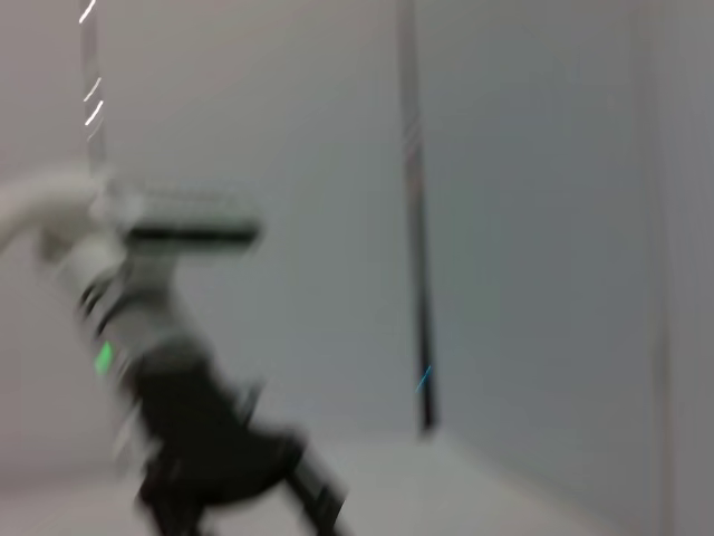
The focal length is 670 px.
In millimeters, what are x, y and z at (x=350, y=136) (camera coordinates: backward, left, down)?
(-851, 17, -167)

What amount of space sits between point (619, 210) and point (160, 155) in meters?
0.50

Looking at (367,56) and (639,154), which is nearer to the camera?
(639,154)

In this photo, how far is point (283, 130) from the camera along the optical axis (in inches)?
32.49

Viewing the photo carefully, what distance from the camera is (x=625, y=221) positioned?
587mm

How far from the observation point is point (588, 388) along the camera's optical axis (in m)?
0.66

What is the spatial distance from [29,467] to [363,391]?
40.1 centimetres

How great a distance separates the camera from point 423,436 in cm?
85.2

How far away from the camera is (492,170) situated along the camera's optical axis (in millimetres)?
746

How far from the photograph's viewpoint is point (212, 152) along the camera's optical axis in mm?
803

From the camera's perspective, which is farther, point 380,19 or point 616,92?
point 380,19

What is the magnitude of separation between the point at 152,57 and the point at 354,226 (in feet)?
1.01

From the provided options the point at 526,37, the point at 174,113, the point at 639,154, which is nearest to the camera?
the point at 639,154

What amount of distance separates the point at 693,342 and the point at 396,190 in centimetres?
43.1

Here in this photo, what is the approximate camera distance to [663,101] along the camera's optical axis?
1.766 feet

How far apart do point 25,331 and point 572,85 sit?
2.093 ft

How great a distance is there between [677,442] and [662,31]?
334 mm

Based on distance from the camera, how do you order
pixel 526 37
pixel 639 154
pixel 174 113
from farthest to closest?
pixel 174 113, pixel 526 37, pixel 639 154

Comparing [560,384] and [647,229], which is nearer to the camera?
[647,229]

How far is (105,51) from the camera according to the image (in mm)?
757

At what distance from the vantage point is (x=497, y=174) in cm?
74.1

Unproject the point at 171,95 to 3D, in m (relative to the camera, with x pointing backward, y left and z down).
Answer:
(-0.783, 0.222, -0.200)

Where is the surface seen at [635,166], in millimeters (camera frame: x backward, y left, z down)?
(-570, -227, -86)
